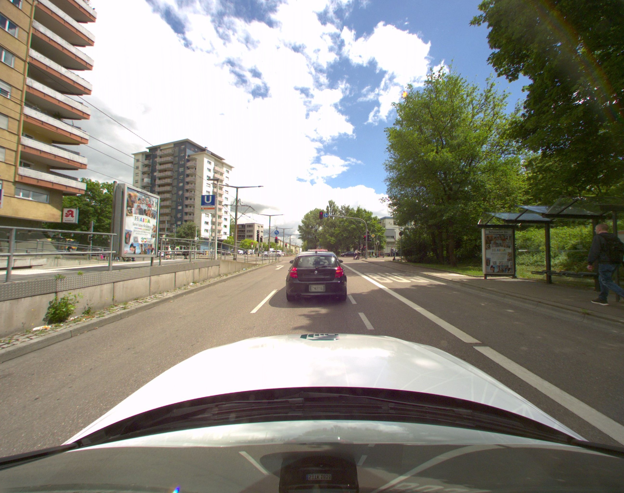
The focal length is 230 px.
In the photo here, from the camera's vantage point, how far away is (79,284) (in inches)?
187

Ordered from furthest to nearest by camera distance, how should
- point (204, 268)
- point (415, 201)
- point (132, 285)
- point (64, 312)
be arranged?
point (415, 201) → point (204, 268) → point (132, 285) → point (64, 312)

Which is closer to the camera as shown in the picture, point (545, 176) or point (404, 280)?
point (404, 280)

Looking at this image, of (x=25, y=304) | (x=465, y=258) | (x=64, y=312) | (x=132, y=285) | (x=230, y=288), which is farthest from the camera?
(x=465, y=258)

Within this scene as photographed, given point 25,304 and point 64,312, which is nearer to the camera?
point 25,304

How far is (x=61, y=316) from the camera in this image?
14.4 ft

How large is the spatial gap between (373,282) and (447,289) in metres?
2.82

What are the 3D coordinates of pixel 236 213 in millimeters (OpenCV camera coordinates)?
(-10371, -4045, 30336)

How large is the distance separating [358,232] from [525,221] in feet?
161

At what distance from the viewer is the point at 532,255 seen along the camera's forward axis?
1468 cm

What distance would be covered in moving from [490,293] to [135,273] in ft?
34.3

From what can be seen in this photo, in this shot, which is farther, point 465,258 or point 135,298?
point 465,258

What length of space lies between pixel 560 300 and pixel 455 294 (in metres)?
2.27

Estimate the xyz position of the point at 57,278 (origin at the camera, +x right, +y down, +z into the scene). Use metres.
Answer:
(-4.83, 0.62, 4.36)

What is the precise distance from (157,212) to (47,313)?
3.67 meters

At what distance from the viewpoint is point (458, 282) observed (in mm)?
9155

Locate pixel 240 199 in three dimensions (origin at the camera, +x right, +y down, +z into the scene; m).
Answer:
(-9.98, -5.86, 30.65)

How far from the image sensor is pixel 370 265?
65.5ft

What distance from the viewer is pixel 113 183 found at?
5870mm

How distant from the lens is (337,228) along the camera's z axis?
201ft

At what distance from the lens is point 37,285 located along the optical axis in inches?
160

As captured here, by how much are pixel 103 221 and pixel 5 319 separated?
36967mm

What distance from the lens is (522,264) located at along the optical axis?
14.4 m
